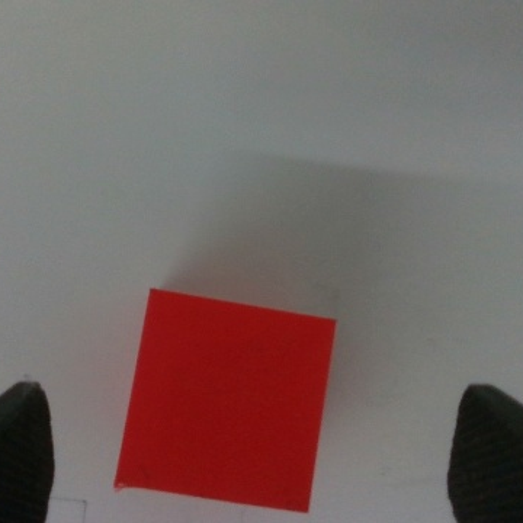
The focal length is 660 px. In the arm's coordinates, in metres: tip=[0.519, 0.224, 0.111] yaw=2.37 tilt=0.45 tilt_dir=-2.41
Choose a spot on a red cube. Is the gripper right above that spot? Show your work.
Red cube: pixel (225, 398)
Where the gripper would land: (232, 402)
Gap right in the picture: about -0.002 m
Gap up in the picture: about 0.001 m
Picture right, in the arm's axes = (cos(yaw), sin(yaw)) = (cos(2.37), sin(2.37)) = (-0.717, 0.697)
Picture up, in the arm's axes = (-sin(yaw), cos(yaw)) = (-0.697, -0.717)
Move = gap right * picture right + gap up * picture up = -0.002 * (-0.717, 0.697) + 0.001 * (-0.697, -0.717) = (0.001, -0.002) m
New position = tip + move = (0.519, 0.224) + (0.001, -0.002) = (0.520, 0.222) m
Length of the move = sqrt(0.001^2 + (-0.002)^2) = 0.002 m
Lined up (within 0.02 m)? 0.002 < 0.02, so yes
